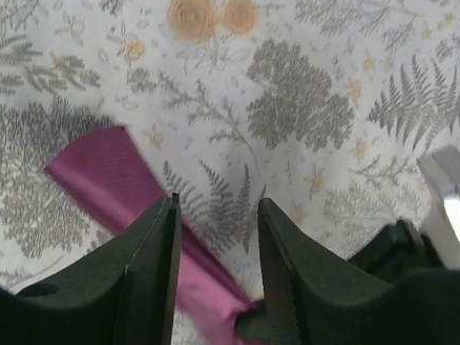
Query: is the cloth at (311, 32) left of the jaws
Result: nope
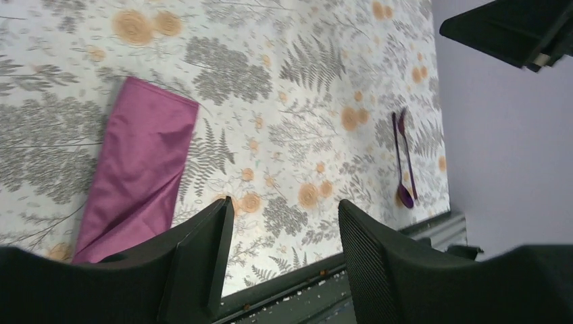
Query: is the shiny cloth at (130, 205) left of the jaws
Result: yep
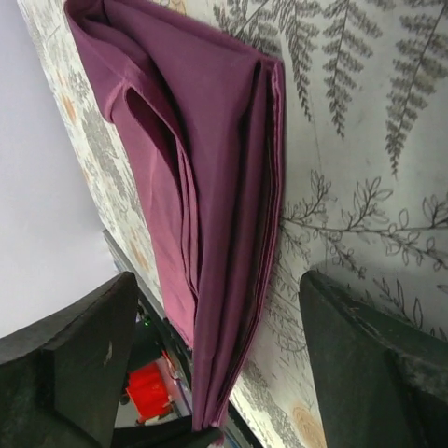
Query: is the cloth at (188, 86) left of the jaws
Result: yep
